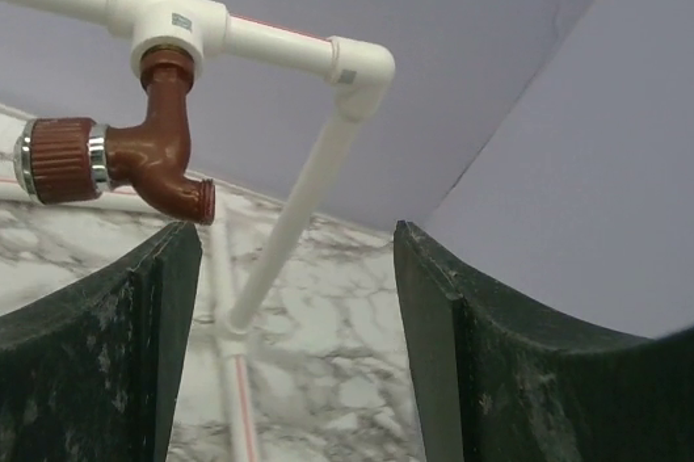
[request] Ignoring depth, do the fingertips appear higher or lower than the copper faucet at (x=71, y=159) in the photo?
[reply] Lower.
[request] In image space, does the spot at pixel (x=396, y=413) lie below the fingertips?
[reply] Yes.
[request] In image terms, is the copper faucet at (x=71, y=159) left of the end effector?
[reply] Yes.
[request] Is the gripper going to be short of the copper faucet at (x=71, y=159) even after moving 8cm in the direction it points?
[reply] No.
